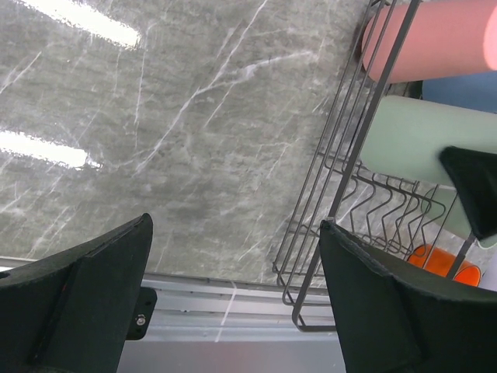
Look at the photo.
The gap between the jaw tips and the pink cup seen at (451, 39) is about 27.5 centimetres.
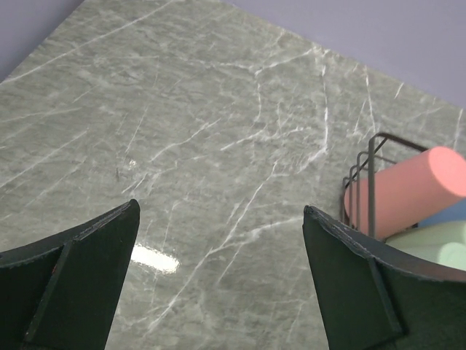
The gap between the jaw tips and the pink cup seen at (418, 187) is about 26.3 centimetres.
